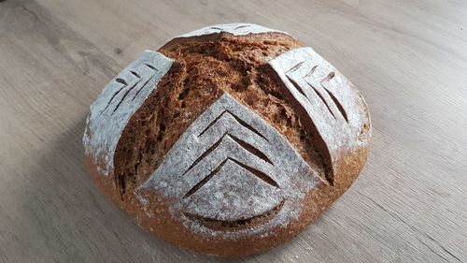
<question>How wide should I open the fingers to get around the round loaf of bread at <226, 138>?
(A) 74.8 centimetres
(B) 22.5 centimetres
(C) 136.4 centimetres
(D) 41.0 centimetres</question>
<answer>B</answer>
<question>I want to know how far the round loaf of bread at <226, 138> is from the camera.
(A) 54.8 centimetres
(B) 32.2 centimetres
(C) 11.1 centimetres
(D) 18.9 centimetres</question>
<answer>A</answer>
